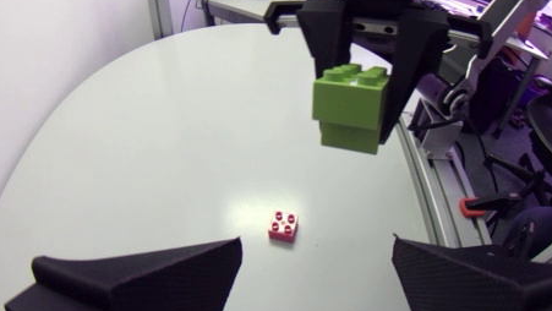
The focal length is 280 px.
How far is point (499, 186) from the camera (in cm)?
137.0
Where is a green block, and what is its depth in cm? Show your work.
Position in the image: (348, 97)
Edge pixels: (314, 89), (383, 99)
Span in the image = sqrt((383 - 314)^2 + (99 - 89)^2) = 70 px
Actual span ≈ 3.1 cm
Distance from the camera = focal length * actual span / span in the image = 280 * 3.1 / 70 = 12.4 cm
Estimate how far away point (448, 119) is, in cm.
37.0
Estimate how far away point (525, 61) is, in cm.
132.1
